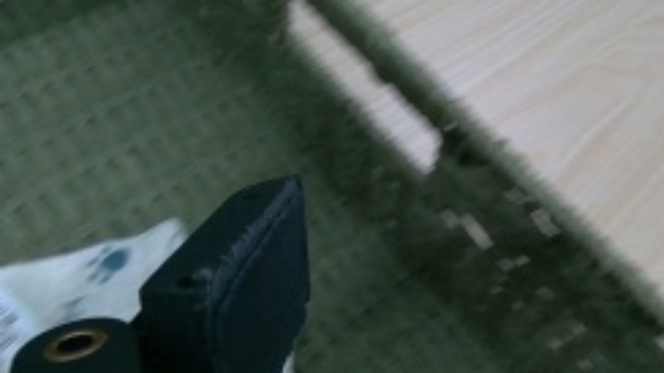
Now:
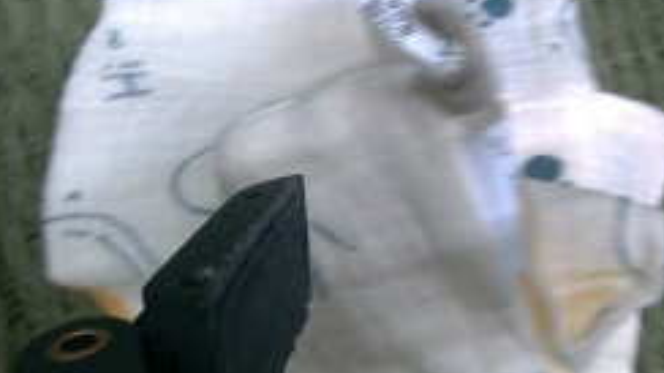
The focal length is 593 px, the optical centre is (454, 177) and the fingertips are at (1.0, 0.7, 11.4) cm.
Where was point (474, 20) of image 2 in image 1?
[95, 279]
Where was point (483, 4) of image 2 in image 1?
[102, 263]
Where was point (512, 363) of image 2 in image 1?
out of view
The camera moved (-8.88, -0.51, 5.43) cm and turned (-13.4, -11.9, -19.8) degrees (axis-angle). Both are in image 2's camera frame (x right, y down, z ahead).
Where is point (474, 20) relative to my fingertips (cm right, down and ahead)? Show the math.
Same point in image 1: (95, 279)
Lens distortion: small
Corrected for the turn = (95, 279) rotated by (13.4, 11.9, 19.8) degrees = (253, 42)
Shift in x = 253 - 474 = -221 px
Pixels from centre = 253 - 454 = -201 px
Depth = (focal length * move right - pixels from centre * move ahead) / shift = (593 * (-8.88) - (-201) * 5.43) / (-221) = (-5265.84 - (-1091.43)) / (-221) = -4174.41 / (-221) = 18.9 cm
Right of the camera = (x - centre x) * depth / focal length = (474 - 454) * 18.9 / 593 = 0.6 cm
Down from the camera = (y - centre y) * depth / focal length = (20 - 177) * 18.9 / 593 = -5.0 cm
From the fingertips = (right, down, depth) - fingertips = (0.6, -5.0, 18.9) - (1.0, 0.7, 11.4) = (-0.4, -5.7, 7.5) cm
If I closed now, would that point be between the fingertips? no
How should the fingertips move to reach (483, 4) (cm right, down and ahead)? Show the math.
Same point in image 1: (102, 263)
Lens distortion: small
Corrected for the turn = (102, 263) rotated by (13.4, 11.9, 19.8) degrees = (262, 30)
Shift in x = 262 - 483 = -221 px
Pixels from centre = 262 - 454 = -192 px
Depth = (focal length * move right - pixels from centre * move ahead) / shift = (593 * (-8.88) - (-192) * 5.43) / (-221) = (-5265.84 - (-1042.56)) / (-221) = -4223.28 / (-221) = 19.1 cm
Right of the camera = (x - centre x) * depth / focal length = (483 - 454) * 19.1 / 593 = 0.9 cm
Down from the camera = (y - centre y) * depth / focal length = (4 - 177) * 19.1 / 593 = -5.6 cm
From the fingertips = (right, down, depth) - fingertips = (0.9, -5.6, 19.1) - (1.0, 0.7, 11.4) = (-0.1, -6.3, 7.7) cm
If I closed now, would that point be between the fingertips? no
